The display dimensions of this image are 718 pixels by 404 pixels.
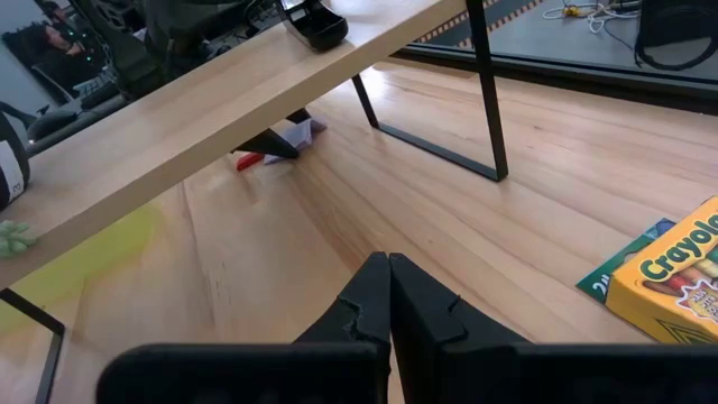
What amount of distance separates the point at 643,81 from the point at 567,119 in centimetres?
6.0

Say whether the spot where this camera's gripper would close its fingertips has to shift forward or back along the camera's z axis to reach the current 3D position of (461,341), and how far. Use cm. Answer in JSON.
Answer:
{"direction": "back", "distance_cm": 5.1}

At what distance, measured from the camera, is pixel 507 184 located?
275mm

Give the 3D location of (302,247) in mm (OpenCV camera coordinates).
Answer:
(-44, 34, 301)

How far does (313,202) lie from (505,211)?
17.3cm

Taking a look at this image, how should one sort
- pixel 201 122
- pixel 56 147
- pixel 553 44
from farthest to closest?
pixel 553 44, pixel 56 147, pixel 201 122

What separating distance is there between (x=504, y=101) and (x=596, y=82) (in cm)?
8.0

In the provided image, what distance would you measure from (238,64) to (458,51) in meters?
0.331

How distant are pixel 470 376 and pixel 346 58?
16.9 cm

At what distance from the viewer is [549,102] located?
13.46 inches

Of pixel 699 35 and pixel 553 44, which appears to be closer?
pixel 699 35

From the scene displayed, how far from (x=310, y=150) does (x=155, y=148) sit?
0.854ft

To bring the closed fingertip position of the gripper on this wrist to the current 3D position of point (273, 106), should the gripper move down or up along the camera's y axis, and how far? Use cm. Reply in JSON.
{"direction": "up", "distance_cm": 6.7}

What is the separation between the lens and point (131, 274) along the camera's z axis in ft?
1.179

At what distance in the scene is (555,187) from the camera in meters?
0.255

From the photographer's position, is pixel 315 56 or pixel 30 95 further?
pixel 30 95

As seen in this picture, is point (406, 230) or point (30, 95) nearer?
point (406, 230)

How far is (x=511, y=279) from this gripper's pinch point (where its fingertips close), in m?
0.133

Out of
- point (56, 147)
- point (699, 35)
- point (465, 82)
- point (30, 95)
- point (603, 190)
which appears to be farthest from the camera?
point (30, 95)

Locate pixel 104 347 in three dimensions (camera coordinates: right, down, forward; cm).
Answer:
(-20.1, 11.4, 28.9)

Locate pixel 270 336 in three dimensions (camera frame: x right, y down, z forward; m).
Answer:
(-0.056, 0.087, 0.242)

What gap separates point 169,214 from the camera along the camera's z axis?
433 mm

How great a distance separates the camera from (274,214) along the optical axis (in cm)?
35.4

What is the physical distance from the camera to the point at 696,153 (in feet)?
0.780

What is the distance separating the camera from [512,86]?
38.9 centimetres

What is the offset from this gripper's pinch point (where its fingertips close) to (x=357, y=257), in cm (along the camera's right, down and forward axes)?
(-0.9, 2.0, 16.1)

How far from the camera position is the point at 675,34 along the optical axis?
69.82 inches
